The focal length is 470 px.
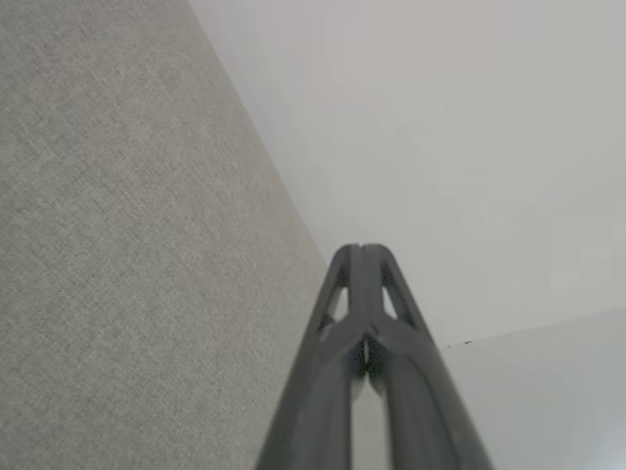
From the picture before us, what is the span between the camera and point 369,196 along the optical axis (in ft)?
2.33

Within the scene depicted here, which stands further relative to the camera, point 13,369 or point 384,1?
point 384,1

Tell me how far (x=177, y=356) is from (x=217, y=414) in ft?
0.14

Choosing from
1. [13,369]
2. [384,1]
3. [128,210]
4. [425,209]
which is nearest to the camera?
[13,369]

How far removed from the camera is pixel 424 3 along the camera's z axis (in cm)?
51.8

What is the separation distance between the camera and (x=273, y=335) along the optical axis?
35.7 centimetres

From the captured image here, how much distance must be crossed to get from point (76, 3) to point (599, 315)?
0.89m

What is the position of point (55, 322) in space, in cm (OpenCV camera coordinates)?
(-10.0, 3.3, 20.0)

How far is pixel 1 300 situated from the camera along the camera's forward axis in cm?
18.2

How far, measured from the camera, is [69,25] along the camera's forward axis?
245 mm

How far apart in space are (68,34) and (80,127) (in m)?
0.05

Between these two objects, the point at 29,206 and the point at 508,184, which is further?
the point at 508,184

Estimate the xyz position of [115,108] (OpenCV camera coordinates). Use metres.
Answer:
(-0.106, -0.069, 0.262)

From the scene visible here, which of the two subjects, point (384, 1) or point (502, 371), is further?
point (502, 371)

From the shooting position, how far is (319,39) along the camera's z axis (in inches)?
22.35

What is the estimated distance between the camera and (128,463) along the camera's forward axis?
21.9cm

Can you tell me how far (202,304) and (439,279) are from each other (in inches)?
23.04

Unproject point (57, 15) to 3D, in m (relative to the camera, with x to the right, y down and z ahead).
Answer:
(-0.128, -0.110, 0.239)

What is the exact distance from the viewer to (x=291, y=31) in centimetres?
56.6

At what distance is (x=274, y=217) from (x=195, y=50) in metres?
0.15

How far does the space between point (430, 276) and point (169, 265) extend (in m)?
0.60

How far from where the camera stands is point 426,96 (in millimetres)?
593

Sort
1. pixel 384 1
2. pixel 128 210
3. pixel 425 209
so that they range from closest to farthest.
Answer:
pixel 128 210 < pixel 384 1 < pixel 425 209
